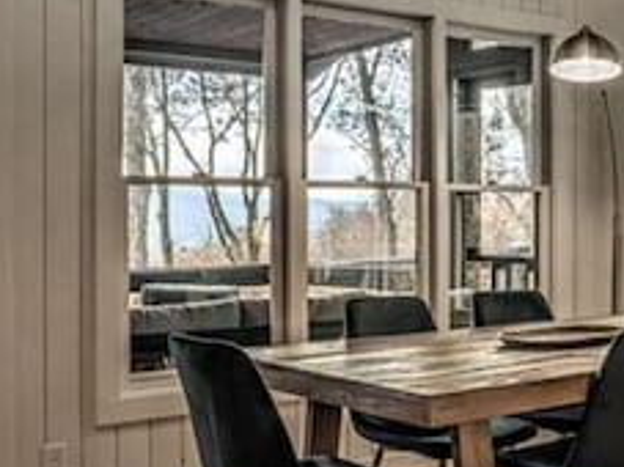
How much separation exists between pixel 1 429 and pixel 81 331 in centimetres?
45

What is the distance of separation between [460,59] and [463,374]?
9.27 ft

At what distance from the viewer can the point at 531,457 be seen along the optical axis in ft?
9.09

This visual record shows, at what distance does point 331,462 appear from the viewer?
289 cm

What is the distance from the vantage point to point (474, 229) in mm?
5158

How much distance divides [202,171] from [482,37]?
1.69 meters

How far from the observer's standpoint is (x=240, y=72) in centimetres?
444

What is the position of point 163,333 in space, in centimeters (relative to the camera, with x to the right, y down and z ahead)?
(-58, 40, 423)

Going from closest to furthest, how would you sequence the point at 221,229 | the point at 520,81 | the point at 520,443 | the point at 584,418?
the point at 584,418
the point at 520,443
the point at 221,229
the point at 520,81

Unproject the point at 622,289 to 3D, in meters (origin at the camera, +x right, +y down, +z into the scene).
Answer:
(1.61, 0.29, 5.30)

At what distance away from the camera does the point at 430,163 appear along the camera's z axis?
496cm

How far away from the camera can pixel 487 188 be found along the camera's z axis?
203 inches

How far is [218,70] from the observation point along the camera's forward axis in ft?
14.4

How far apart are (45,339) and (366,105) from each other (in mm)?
1803

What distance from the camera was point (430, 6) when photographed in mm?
4871

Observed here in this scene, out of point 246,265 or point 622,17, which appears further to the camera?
point 622,17

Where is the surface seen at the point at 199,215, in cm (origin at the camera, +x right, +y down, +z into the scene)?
(-44, -7, 431)

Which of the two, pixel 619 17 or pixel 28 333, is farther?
pixel 619 17

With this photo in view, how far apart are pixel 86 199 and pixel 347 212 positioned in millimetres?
1231

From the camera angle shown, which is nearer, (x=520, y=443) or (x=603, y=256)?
(x=520, y=443)

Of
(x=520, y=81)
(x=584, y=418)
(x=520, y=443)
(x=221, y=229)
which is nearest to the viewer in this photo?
(x=584, y=418)

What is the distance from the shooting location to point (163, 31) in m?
4.25

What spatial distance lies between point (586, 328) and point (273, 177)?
5.17 feet
